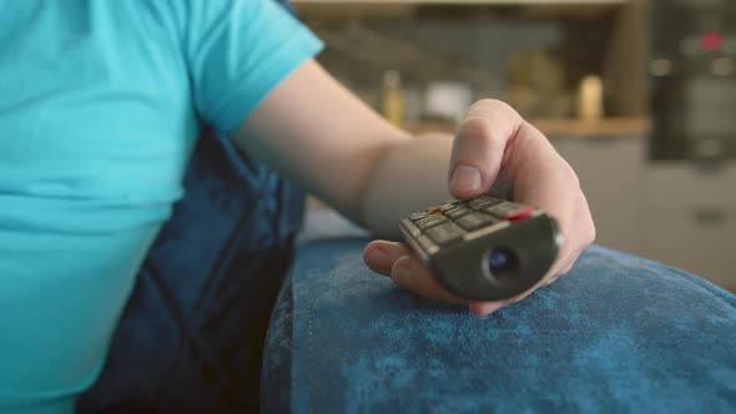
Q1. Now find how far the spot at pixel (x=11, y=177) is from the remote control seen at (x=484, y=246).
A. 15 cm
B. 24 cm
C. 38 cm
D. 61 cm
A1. B

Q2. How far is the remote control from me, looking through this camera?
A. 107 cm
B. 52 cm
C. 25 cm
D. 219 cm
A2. C

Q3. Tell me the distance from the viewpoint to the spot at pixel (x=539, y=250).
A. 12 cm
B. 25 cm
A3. B

